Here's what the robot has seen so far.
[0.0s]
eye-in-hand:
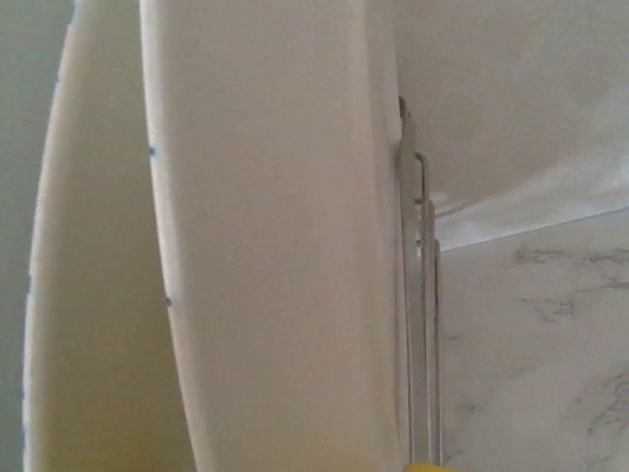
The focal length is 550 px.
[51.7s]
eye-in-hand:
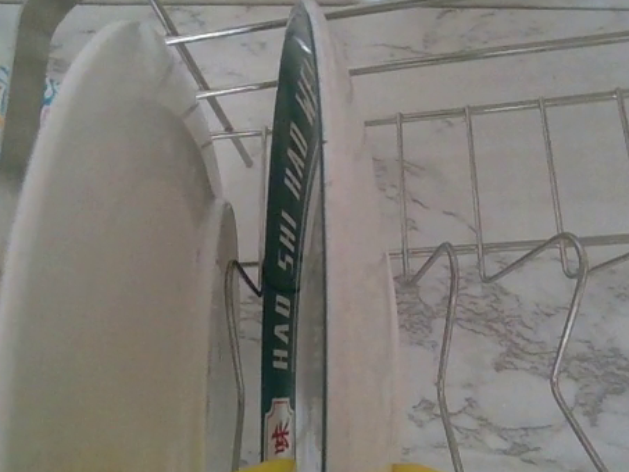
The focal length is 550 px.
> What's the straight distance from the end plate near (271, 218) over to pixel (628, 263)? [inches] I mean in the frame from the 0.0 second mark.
10.9 inches.
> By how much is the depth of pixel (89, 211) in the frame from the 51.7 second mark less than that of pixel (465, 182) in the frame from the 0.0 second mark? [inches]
9.3 inches.
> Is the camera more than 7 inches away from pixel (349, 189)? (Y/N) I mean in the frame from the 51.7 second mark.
N.
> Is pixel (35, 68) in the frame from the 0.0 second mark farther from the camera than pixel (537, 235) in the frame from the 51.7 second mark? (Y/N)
N.
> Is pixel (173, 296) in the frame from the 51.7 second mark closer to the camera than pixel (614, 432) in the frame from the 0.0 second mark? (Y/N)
Y.
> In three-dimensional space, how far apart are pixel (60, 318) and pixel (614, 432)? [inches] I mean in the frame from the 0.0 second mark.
9.0 inches.
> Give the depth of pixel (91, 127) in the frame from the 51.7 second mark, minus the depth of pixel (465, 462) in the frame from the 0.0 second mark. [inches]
-6.2 inches.
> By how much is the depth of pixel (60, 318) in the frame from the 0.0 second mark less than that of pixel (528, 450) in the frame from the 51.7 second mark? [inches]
5.6 inches.
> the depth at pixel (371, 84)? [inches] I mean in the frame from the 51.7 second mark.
10.9 inches.
